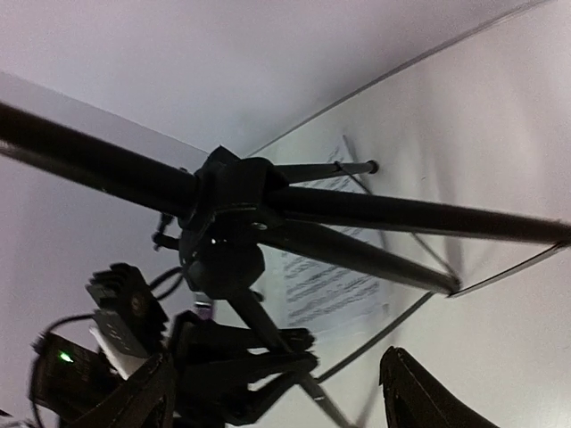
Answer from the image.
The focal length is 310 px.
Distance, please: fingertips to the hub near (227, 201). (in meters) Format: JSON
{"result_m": 0.060}
